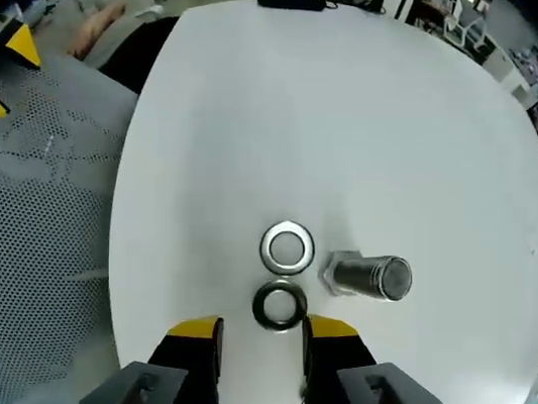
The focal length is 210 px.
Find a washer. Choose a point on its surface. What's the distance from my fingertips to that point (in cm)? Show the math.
Where the fingertips would meet: pixel (270, 310), depth: about 12.8 cm
Washer: pixel (286, 227), depth: about 14.2 cm
Forward = object depth - fingertip depth = 14.2 - 12.8 = 1.4 cm
Right of the fingertips: about 1.1 cm
Down from the fingertips: about -5.2 cm
Total distance = sqrt(forward^2 + right^2 + down^2) = sqrt(1.4^2 + 1.1^2 + (-5.2)^2) = 5.5 cm
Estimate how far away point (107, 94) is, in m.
0.153
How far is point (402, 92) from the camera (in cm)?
16.3
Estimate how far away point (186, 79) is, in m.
0.180
